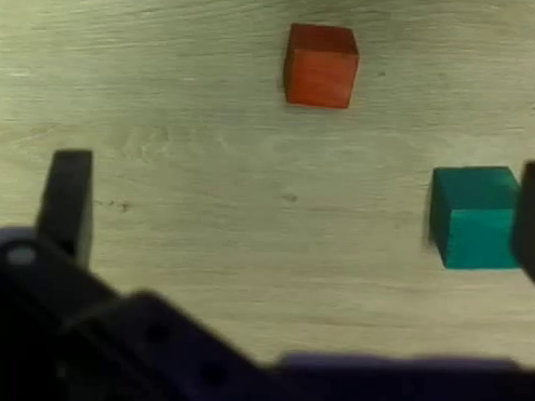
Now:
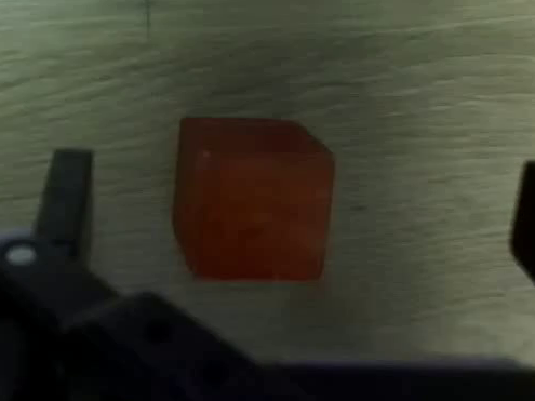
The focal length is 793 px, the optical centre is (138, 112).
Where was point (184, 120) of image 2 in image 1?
[293, 24]
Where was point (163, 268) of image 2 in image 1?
[275, 93]
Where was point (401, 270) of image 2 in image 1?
[401, 106]
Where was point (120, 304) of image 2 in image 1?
on the gripper
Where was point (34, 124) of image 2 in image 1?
[218, 21]
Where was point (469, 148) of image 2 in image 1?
[446, 49]
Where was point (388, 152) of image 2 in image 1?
[400, 48]
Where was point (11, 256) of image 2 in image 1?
on the gripper
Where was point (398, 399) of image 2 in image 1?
on the gripper
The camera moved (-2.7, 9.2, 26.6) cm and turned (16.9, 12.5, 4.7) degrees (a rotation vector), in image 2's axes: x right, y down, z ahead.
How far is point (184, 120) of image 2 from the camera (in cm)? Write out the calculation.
Match in image 1: (293, 24)
Lens distortion: small
Corrected for the turn = (293, 24) rotated by (-16.9, -12.5, -4.7) degrees = (120, 255)
Shift in y = 255 - 120 = 135 px
Pixels from centre = 255 - 112 = 143 px
Depth = (focal length × move down - pixels from centre × move ahead) / shift = (793 × 9.2 - 143 × 26.6) / 135 = (7295.6 - 3803.8) / 135 = 3491.8 / 135 = 25.9 cm
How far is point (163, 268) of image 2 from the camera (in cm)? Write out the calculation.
Match in image 1: (275, 93)
Lens distortion: small
Corrected for the turn = (275, 93) rotated by (-16.9, -12.5, -4.7) degrees = (109, 327)
Shift in y = 327 - 268 = 59 px
Pixels from centre = 327 - 112 = 215 px
Depth = (focal length × move down - pixels from centre × move ahead) / shift = (793 × 9.2 - 215 × 26.6) / 59 = (7295.6 - 5719) / 59 = 1576.6 / 59 = 26.7 cm
